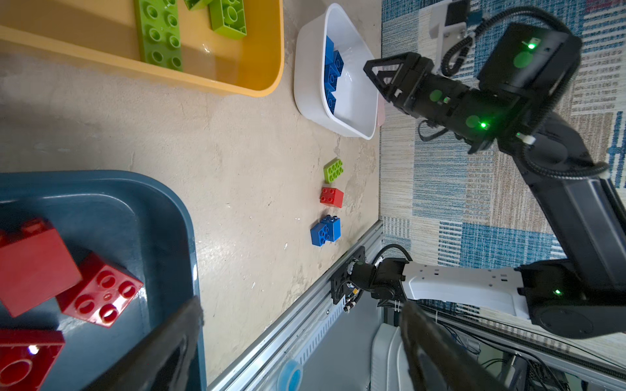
Less than 40 cm from the camera: is that where the teal bin seen at (135, 216) is? (yes/no)
yes
Less than 80 cm from the camera: is that where the spot at (306, 376) is? (yes/no)
yes
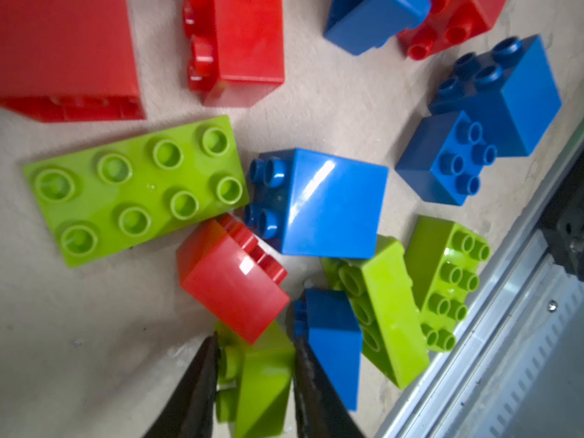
Less than 10 cm from the camera: is that where the small lime-green lego seen at (255, 379) is? (yes/no)
yes
Less than 4.3 cm from the camera: is that where the red lego seen at (231, 288) is? (yes/no)
no
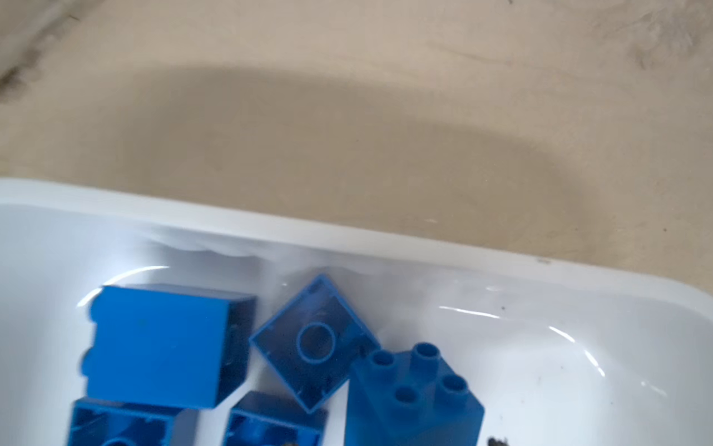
Less than 7 cm from the camera: is that where the spot at (407, 152) is? (yes/no)
no
Less than 5 cm from the camera: is that where the tall blue lego seen at (412, 436) is? (yes/no)
no
